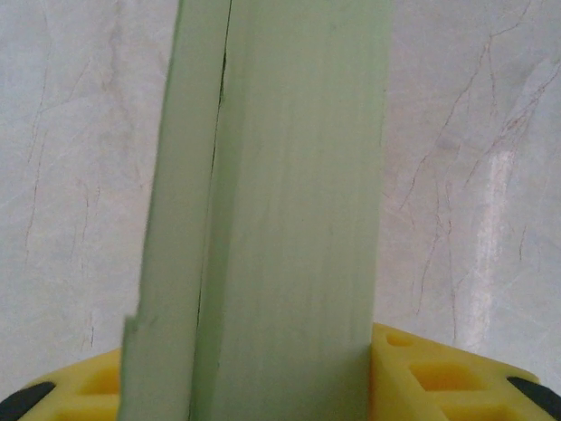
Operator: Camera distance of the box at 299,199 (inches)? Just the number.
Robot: 2.8
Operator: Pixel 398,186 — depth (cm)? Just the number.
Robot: 17.9
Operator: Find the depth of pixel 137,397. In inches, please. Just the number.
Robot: 2.2
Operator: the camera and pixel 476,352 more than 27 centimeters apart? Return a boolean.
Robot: False
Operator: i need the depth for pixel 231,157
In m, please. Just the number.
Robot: 0.069
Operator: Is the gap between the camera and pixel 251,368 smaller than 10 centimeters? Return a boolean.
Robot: True
